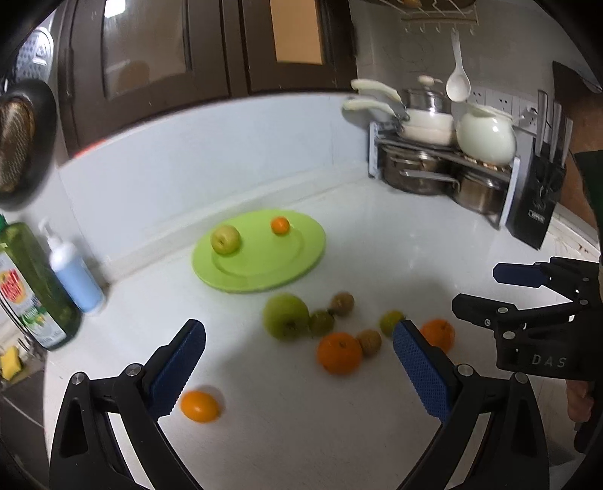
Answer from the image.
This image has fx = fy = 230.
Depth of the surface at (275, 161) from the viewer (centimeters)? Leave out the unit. 47.3
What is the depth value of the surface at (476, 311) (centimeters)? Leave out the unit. 11.7
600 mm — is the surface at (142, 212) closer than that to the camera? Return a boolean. True
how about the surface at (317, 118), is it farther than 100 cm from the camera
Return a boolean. False
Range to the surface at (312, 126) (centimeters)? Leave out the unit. 47.8
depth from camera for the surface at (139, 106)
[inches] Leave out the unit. 11.7
